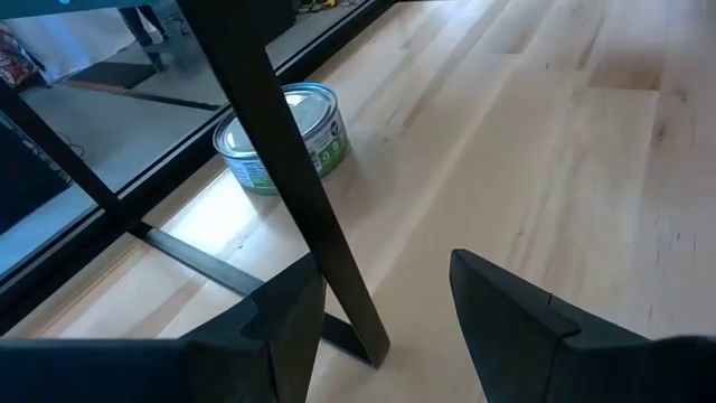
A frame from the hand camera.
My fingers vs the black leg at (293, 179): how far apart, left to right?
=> left: 0.024 m
